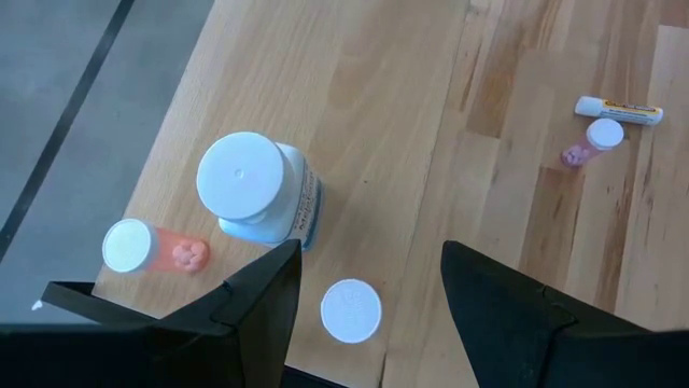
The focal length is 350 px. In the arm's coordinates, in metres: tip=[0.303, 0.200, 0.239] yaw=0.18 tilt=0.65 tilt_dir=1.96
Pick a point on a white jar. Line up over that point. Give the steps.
White jar: pixel (259, 189)
Going straight down, the gripper lands at: (391, 277)
Error right in the picture ≈ -0.049 m
Error up in the picture ≈ 0.031 m
Picture right, in the arm's axes = (cos(yaw), sin(yaw)) = (cos(0.18), sin(0.18)) = (0.984, 0.179)
Picture up, in the arm's axes = (-sin(yaw), cos(yaw)) = (-0.179, 0.984)
Move = error right · picture right + error up · picture up = -0.049 · (0.984, 0.179) + 0.031 · (-0.179, 0.984) = (-0.054, 0.022) m
Target = tip + move = (0.303, 0.200) + (-0.054, 0.022) = (0.249, 0.222) m
Length of the move = √((-0.054)² + 0.022²) = 0.058 m
Lined up already (within 0.02 m)? 0.058 ≥ 0.02, so no
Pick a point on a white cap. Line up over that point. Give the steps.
White cap: pixel (350, 303)
Going straight down, the gripper lands at: (391, 277)
Error right in the picture ≈ -0.015 m
Error up in the picture ≈ -0.015 m
Picture right, in the arm's axes = (cos(yaw), sin(yaw)) = (cos(0.18), sin(0.18)) = (0.984, 0.179)
Picture up, in the arm's axes = (-sin(yaw), cos(yaw)) = (-0.179, 0.984)
Move = error right · picture right + error up · picture up = -0.015 · (0.984, 0.179) + (-0.015) · (-0.179, 0.984) = (-0.012, -0.017) m
Target = tip + move = (0.303, 0.200) + (-0.012, -0.017) = (0.291, 0.183) m
Length of the move = √((-0.012)² + (-0.017)²) = 0.021 m
Lined up already (within 0.02 m)? 0.021 ≥ 0.02, so no
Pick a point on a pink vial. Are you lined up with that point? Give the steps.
Pink vial: pixel (604, 138)
Going straight down, the gripper lands at: (391, 277)
Error right in the picture ≈ 0.184 m
Error up in the picture ≈ 0.119 m
Picture right, in the arm's axes = (cos(yaw), sin(yaw)) = (cos(0.18), sin(0.18)) = (0.984, 0.179)
Picture up, in the arm's axes = (-sin(yaw), cos(yaw)) = (-0.179, 0.984)
Move = error right · picture right + error up · picture up = 0.184 · (0.984, 0.179) + 0.119 · (-0.179, 0.984) = (0.160, 0.150) m
Target = tip + move = (0.303, 0.200) + (0.160, 0.150) = (0.463, 0.350) m
Length of the move = √(0.160² + 0.150²) = 0.219 m
Lined up (within 0.02 m)? 0.219 ≥ 0.02, so no
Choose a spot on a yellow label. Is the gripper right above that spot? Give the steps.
Yellow label: pixel (644, 109)
Going straight down, the gripper lands at: (391, 277)
Error right in the picture ≈ 0.252 m
Error up in the picture ≈ 0.168 m
Picture right, in the arm's axes = (cos(yaw), sin(yaw)) = (cos(0.18), sin(0.18)) = (0.984, 0.179)
Picture up, in the arm's axes = (-sin(yaw), cos(yaw)) = (-0.179, 0.984)
Move = error right · picture right + error up · picture up = 0.252 · (0.984, 0.179) + 0.168 · (-0.179, 0.984) = (0.218, 0.210) m
Target = tip + move = (0.303, 0.200) + (0.218, 0.210) = (0.521, 0.410) m
Length of the move = √(0.218² + 0.210²) = 0.303 m
Lined up (within 0.02 m)? 0.303 ≥ 0.02, so no
